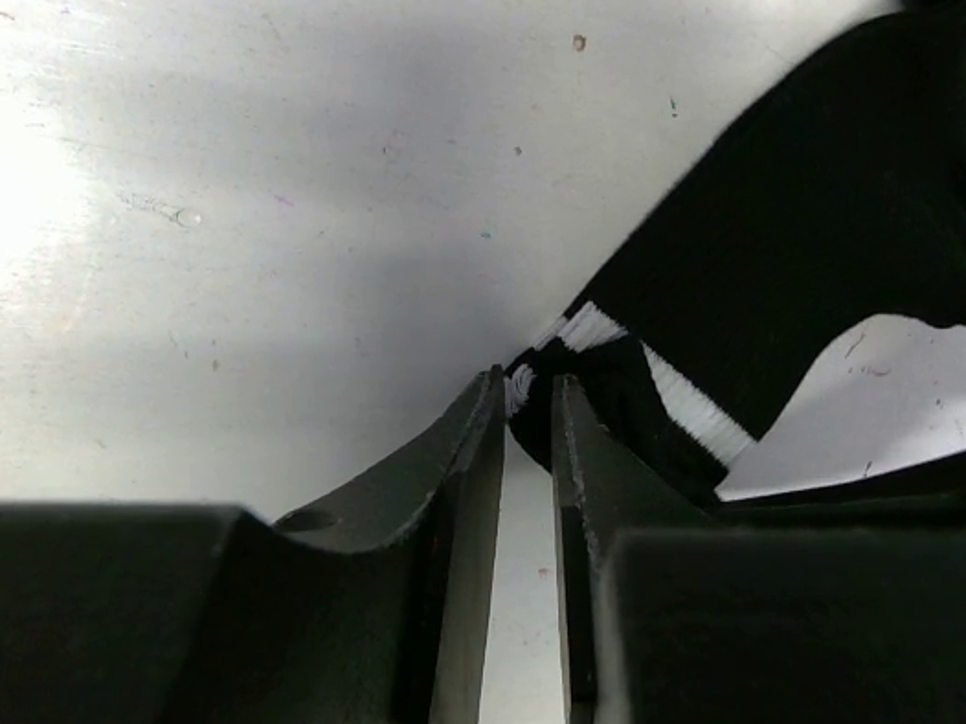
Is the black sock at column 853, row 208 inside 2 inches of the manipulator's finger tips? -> no
